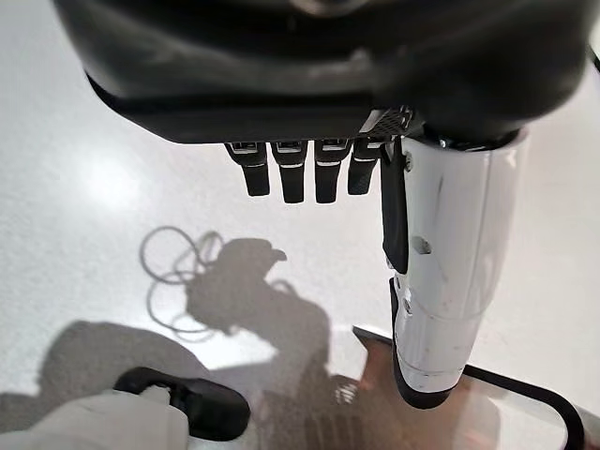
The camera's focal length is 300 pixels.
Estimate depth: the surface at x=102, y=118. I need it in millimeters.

Approx. 483 mm

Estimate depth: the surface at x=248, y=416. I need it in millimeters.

Approx. 390 mm

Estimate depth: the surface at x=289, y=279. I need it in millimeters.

Approx. 489 mm

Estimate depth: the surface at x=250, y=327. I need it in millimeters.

Approx. 445 mm

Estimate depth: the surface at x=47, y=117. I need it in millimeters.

Approx. 459 mm

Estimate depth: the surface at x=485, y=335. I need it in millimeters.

Approx. 555 mm

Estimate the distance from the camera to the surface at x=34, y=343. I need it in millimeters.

Approx. 364 mm

